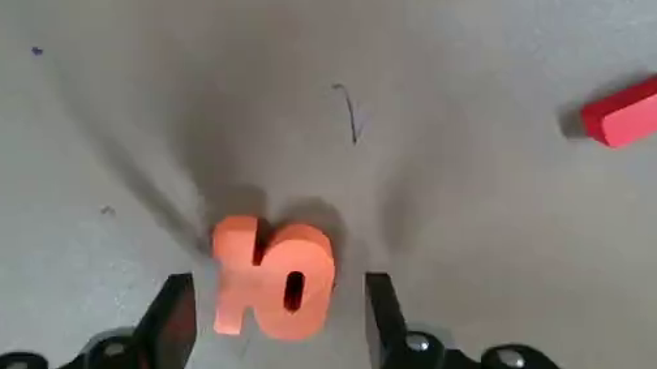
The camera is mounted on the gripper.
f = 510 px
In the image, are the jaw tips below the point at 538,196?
yes
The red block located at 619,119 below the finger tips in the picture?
no
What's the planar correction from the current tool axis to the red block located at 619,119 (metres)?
0.104 metres to the right; 0.053 metres up
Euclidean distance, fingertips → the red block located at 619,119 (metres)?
roughly 0.117 metres
